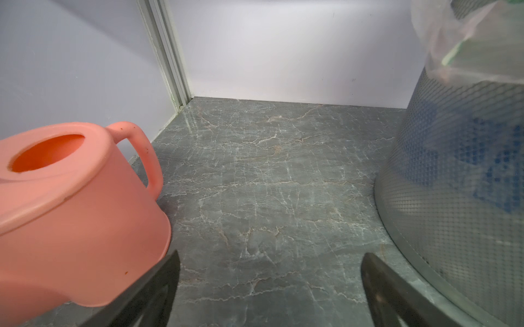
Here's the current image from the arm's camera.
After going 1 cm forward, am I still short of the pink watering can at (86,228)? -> yes
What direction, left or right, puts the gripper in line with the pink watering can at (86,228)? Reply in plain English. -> Left, that's it.
